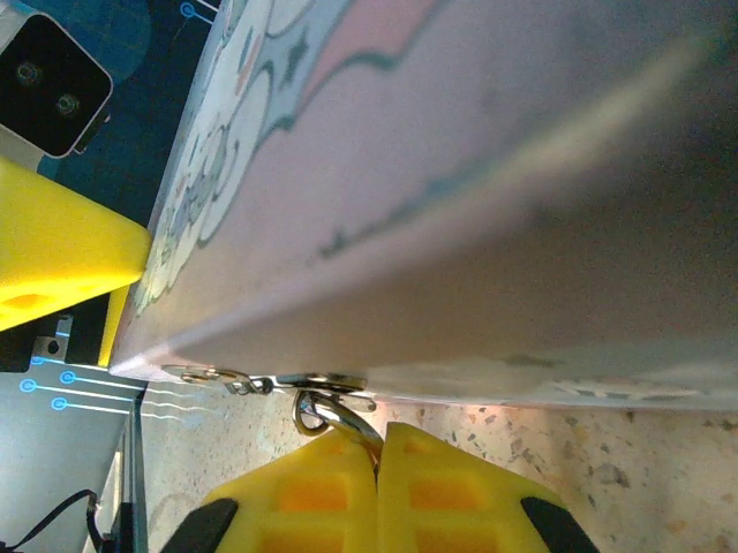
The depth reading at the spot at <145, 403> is 54 cm.
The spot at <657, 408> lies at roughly 7 cm from the camera.
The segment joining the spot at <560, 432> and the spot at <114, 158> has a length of 64 cm.
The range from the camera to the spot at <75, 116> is 18 cm.
